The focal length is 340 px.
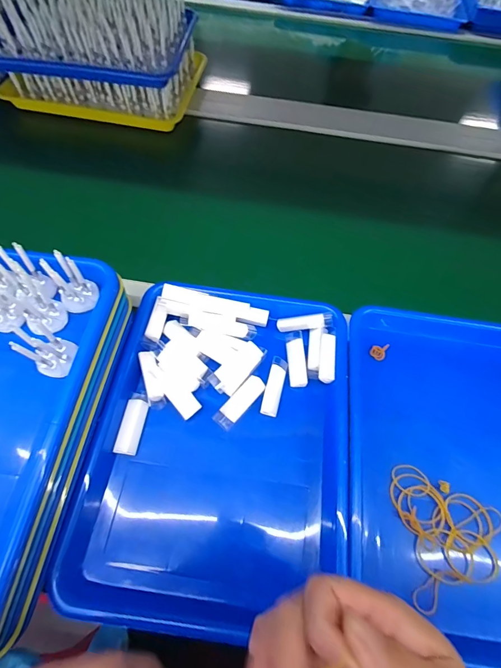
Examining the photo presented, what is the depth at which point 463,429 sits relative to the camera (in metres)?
0.41

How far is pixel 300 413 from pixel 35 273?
0.31 meters

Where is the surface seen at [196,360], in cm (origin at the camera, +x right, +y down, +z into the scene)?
(-6.1, 2.9, 38.6)

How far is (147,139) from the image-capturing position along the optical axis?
716mm

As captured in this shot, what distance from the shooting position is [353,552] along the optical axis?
0.986ft

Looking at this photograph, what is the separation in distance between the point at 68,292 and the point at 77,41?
0.48m

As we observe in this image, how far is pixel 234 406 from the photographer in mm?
374

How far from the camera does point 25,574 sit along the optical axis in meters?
0.25

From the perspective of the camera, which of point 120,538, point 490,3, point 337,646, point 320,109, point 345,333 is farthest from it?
point 490,3

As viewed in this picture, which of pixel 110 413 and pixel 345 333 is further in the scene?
pixel 345 333

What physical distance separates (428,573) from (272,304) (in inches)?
12.19

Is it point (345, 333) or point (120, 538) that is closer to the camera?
point (120, 538)

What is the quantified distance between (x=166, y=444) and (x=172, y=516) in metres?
0.07

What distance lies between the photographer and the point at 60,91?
608 mm

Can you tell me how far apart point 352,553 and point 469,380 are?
25.6 centimetres

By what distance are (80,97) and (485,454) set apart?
2.747 ft

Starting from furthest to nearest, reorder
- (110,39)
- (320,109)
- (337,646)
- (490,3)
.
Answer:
(490,3), (320,109), (110,39), (337,646)

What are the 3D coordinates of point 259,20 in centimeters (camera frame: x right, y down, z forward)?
(2.4, -87.5, 95.7)

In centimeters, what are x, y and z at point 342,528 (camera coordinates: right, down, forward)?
(8.3, 17.5, 30.9)

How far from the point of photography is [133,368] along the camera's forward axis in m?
0.38

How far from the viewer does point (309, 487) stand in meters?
0.34

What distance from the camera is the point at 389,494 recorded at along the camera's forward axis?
1.129 ft

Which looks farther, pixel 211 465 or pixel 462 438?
pixel 462 438
